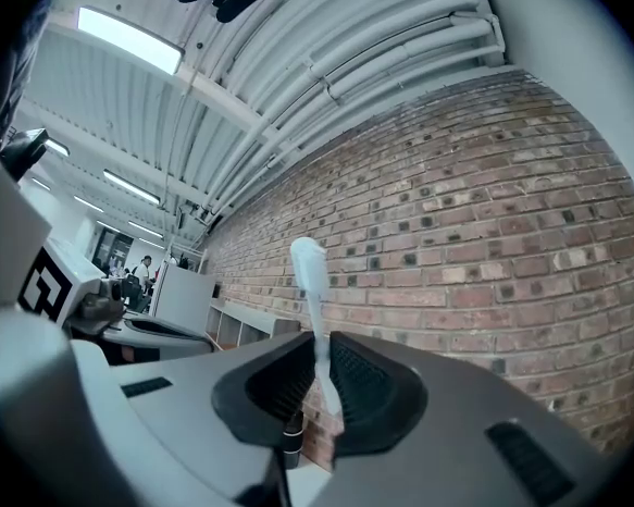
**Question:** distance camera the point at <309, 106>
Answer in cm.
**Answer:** Close to 83.8cm.

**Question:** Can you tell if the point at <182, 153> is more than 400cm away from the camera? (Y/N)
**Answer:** N

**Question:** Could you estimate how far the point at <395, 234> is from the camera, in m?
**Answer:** Roughly 0.527m from the viewpoint.

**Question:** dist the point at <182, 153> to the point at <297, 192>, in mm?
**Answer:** About 1973mm.

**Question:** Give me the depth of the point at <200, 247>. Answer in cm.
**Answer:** Around 352.4cm.

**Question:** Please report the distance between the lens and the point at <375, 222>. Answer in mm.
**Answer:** I'd say 597mm.

